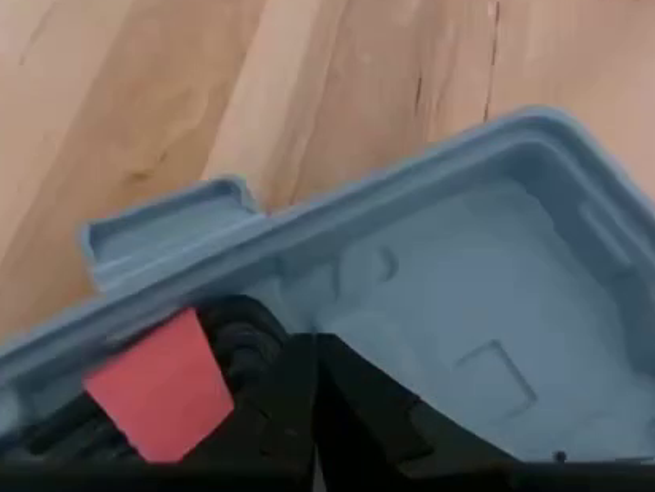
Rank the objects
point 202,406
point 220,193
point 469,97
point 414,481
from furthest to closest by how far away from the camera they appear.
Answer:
point 469,97 > point 220,193 > point 202,406 > point 414,481

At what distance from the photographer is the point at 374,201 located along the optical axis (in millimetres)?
136

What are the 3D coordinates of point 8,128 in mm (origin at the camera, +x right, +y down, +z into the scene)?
(-96, -36, 145)

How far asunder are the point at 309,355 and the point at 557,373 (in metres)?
0.076

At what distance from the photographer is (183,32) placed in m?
0.168

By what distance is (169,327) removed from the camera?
0.112 meters

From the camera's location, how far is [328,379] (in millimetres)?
84

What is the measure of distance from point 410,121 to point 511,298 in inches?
2.40

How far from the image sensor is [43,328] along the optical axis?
10.2cm

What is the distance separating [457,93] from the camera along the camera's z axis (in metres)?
0.171

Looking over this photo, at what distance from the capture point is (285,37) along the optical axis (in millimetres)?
172

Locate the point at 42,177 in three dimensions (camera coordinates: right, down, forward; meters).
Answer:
(-0.082, -0.020, 0.140)

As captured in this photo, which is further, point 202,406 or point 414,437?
point 202,406

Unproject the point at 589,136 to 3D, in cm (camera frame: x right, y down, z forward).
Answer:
(7.0, -2.9, 14.9)

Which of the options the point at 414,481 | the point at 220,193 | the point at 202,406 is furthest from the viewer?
the point at 220,193

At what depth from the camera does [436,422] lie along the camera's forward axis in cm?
6.8

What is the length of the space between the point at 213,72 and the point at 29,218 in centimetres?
7.2

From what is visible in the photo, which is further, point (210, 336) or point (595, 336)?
point (595, 336)

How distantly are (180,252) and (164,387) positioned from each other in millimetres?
32

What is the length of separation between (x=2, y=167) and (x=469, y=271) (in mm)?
136

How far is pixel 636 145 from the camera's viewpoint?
0.563 ft

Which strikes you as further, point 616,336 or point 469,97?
point 469,97

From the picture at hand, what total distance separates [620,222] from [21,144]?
0.168 m
